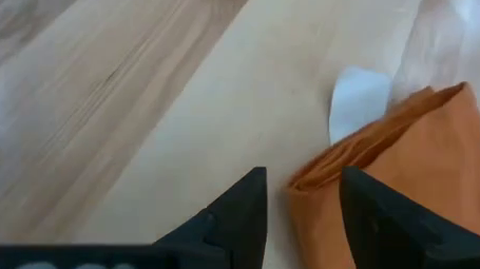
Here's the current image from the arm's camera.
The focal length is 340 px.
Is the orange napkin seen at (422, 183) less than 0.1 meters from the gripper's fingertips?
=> yes
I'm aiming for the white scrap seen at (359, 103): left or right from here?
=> right
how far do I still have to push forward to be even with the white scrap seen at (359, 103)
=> 0.064 meters
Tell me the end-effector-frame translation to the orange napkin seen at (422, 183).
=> 0.057 meters right, 0.024 meters down, 0.042 meters forward
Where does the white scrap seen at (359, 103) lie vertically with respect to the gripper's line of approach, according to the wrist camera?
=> 0.007 meters up
